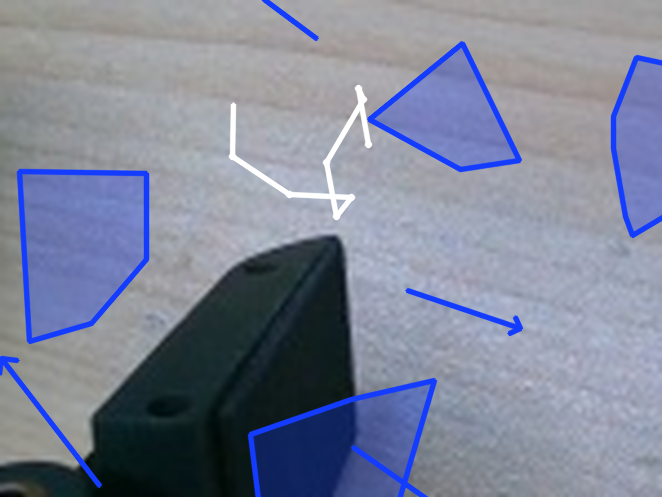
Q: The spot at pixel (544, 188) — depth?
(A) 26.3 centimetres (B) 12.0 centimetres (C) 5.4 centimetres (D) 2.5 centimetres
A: B
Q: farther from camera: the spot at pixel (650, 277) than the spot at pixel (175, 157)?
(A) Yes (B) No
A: B
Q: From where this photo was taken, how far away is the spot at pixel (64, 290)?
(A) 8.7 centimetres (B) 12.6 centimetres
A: B
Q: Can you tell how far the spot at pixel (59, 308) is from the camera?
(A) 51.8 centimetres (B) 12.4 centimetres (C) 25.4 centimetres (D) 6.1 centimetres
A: B
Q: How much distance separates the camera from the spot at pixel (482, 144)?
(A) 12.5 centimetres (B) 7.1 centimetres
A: A
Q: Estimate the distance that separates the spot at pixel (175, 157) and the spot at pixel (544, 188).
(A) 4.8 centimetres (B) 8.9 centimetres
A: A
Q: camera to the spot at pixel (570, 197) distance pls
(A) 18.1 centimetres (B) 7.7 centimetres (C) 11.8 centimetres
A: C
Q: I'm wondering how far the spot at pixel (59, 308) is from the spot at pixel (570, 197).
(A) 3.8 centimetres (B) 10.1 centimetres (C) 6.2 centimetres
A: C
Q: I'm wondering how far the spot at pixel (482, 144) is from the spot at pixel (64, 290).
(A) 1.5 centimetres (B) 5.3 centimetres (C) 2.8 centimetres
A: B
